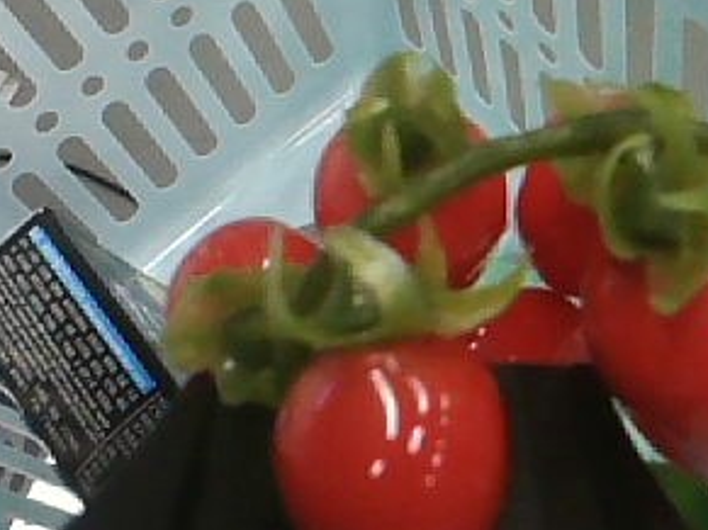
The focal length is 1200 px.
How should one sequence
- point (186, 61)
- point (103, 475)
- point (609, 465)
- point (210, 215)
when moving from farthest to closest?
point (210, 215) > point (186, 61) > point (103, 475) > point (609, 465)

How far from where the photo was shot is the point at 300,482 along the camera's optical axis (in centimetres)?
9.3

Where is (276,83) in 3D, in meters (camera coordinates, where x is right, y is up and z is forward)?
(-0.029, 0.067, 0.440)

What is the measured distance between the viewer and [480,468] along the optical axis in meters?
0.093

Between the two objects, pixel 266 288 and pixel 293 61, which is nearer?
pixel 266 288

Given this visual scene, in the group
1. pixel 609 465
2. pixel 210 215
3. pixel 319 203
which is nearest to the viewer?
pixel 609 465

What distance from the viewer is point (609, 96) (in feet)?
0.356

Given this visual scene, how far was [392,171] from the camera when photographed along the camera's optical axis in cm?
11.2

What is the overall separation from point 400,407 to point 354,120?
36 mm

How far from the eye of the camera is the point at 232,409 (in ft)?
0.339

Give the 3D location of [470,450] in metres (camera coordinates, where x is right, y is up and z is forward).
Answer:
(0.009, -0.014, 0.093)

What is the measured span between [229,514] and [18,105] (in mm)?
303

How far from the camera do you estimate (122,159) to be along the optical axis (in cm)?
41.9

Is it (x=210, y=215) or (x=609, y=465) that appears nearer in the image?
(x=609, y=465)

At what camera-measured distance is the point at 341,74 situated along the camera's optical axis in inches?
17.78

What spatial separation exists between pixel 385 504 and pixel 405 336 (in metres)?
0.013

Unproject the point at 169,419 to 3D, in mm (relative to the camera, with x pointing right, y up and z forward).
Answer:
(-16, -13, 105)

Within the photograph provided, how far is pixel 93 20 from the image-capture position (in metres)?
0.368

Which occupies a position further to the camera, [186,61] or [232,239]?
[186,61]

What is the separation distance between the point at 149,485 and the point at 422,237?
31 millimetres

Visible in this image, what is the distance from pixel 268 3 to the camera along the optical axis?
1.346ft

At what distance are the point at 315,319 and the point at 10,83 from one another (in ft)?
0.958

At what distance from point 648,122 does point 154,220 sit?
352 millimetres
